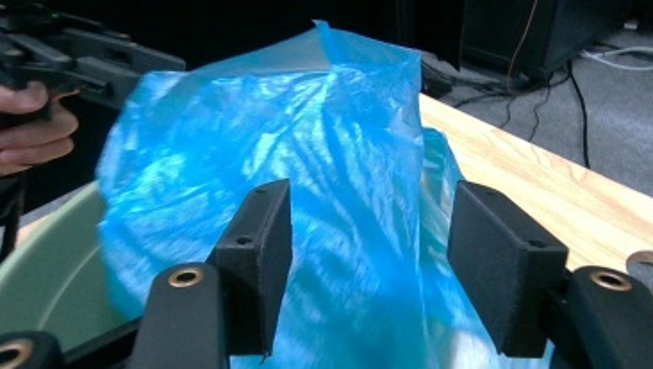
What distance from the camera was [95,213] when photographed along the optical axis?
0.764 feet

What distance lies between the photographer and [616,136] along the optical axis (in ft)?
4.302

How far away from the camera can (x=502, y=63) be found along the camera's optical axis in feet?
4.955

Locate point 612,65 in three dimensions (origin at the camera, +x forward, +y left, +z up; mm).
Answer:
(1615, -1209, 505)

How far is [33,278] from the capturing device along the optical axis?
8.22 inches

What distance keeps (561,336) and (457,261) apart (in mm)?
34

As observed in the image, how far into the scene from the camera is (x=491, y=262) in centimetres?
8.1

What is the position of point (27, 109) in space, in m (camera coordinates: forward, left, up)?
(0.252, 0.192, 0.048)

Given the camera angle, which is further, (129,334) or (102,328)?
(102,328)

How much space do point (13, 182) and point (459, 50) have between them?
1.495m

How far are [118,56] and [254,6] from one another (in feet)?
3.881

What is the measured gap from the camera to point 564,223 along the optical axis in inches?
15.14

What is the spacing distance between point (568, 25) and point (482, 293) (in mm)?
1699

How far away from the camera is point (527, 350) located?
0.246 ft

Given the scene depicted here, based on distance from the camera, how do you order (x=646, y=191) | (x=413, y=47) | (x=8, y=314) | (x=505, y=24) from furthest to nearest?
1. (x=413, y=47)
2. (x=505, y=24)
3. (x=646, y=191)
4. (x=8, y=314)

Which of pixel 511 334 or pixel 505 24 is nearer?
pixel 511 334

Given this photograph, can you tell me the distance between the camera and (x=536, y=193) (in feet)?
1.378

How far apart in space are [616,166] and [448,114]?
1002 mm

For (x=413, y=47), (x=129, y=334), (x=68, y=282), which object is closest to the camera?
(x=129, y=334)

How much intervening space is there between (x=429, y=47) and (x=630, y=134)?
0.783m

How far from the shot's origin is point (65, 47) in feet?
0.853

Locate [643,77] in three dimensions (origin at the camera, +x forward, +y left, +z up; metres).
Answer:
(1.523, -1.263, 0.427)

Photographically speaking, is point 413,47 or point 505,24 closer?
point 505,24
